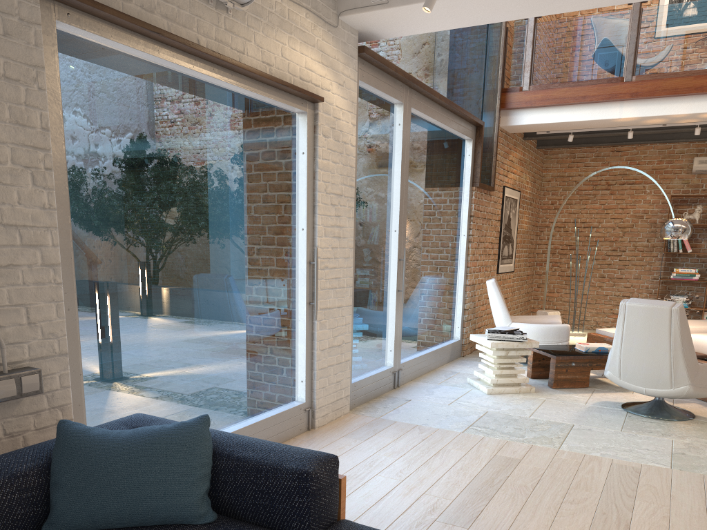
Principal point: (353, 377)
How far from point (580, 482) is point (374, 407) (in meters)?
1.98

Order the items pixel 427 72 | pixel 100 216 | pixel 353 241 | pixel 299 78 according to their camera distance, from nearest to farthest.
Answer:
pixel 100 216 < pixel 299 78 < pixel 353 241 < pixel 427 72

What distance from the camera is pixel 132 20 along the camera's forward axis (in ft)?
8.53

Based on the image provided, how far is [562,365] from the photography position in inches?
234

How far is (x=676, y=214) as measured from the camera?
942cm

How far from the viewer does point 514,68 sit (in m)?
7.46

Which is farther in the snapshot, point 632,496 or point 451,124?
point 451,124

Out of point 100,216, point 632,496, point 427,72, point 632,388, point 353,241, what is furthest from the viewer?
point 427,72

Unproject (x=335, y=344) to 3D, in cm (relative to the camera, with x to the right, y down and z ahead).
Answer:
(-14, -25, 462)

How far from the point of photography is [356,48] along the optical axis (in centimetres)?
435

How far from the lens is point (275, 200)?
3.89 meters

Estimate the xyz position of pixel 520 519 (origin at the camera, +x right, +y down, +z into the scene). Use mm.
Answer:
(866, 736, 3115)

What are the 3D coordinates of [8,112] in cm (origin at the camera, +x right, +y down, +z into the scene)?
(-127, -98, 222)

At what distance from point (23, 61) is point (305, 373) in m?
2.56

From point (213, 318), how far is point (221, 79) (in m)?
1.29

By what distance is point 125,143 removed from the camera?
2.81m

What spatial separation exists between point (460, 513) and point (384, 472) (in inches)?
26.5

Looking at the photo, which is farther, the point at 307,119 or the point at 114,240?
the point at 307,119

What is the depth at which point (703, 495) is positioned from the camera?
11.4 feet

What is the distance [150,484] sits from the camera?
2018mm

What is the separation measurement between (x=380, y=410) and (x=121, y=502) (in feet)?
10.7

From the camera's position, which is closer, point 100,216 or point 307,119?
point 100,216

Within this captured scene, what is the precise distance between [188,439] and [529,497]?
81.6 inches
